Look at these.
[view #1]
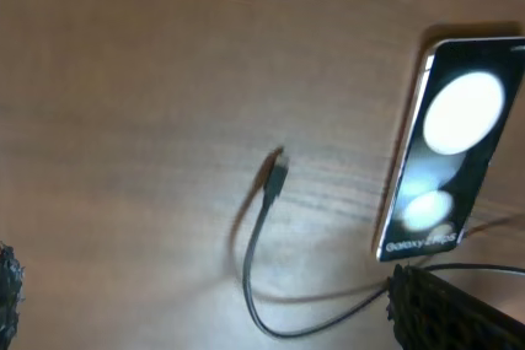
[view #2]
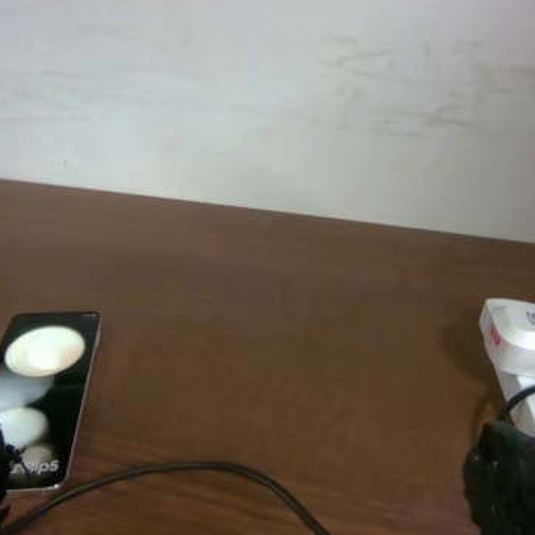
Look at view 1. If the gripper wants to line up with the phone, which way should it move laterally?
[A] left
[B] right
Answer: B
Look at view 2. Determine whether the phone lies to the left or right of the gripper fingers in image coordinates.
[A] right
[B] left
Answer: B
